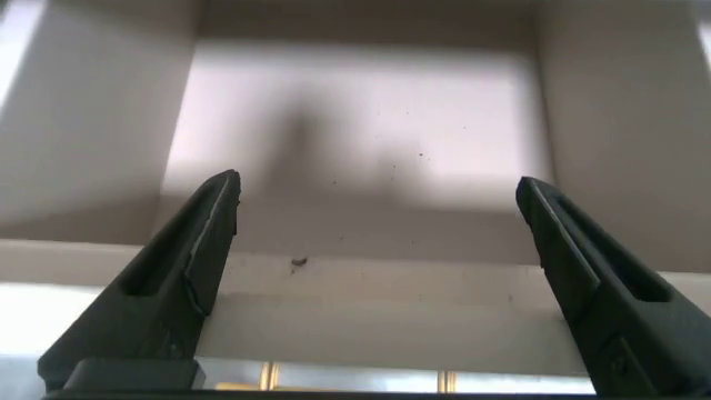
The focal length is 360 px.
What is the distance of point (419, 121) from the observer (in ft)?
1.085

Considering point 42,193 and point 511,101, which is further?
point 511,101

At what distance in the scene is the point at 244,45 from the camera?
34.3 cm

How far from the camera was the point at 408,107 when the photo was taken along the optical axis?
1.095ft

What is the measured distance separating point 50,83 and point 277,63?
0.190m

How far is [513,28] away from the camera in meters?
0.354

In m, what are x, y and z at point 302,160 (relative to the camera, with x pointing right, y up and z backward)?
(-0.044, 0.034, -0.315)

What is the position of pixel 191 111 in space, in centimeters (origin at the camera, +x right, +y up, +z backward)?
(-14.1, 7.7, -31.5)

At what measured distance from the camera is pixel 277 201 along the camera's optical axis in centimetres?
29.6

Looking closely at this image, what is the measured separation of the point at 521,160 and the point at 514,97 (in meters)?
0.063

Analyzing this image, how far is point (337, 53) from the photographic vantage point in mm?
345

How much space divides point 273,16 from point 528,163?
27.7cm

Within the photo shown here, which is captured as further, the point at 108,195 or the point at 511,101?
the point at 511,101

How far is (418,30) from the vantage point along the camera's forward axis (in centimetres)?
35.1

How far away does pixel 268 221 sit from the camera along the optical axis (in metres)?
0.289

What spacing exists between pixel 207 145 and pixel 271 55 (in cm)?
10.7

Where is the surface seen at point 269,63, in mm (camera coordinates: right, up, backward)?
(-79, 128, -340)

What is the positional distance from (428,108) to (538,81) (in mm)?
110

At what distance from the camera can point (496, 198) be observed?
31.1 cm

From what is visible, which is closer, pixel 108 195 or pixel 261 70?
pixel 108 195
